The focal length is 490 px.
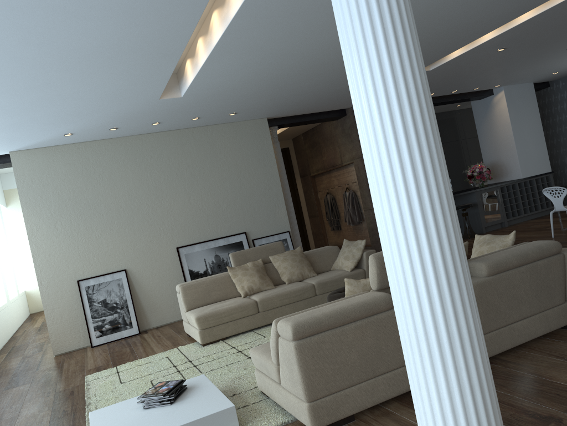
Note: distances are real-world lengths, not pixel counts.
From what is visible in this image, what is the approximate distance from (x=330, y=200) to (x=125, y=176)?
4.78 metres

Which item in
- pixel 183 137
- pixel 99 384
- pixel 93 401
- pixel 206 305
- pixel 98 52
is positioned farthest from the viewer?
pixel 183 137

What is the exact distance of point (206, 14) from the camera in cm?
457

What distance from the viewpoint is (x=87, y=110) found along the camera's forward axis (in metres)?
5.80

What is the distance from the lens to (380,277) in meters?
3.40

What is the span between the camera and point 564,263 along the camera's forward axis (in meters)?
3.83

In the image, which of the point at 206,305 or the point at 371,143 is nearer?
the point at 371,143

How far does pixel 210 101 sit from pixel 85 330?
3.80 metres

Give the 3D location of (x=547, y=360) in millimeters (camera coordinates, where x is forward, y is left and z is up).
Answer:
(3341, -1795, -1000)

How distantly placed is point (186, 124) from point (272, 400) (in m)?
5.18

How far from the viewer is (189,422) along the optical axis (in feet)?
10.2

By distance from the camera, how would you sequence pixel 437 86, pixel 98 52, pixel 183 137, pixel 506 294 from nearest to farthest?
pixel 506 294 → pixel 98 52 → pixel 183 137 → pixel 437 86

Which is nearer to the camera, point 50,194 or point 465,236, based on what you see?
point 50,194

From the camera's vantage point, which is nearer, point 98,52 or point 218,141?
point 98,52

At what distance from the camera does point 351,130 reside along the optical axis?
946 cm

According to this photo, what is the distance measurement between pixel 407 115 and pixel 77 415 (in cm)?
432

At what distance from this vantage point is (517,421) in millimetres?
2644

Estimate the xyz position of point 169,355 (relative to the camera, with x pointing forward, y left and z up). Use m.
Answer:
(5.58, 1.29, -1.62)

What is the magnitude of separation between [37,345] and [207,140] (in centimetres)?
450

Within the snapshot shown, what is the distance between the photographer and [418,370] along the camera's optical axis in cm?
104

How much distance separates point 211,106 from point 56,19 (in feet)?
11.6

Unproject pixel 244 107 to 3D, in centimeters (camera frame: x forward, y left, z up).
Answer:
(743, 59, 159)

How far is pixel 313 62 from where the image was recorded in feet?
19.0
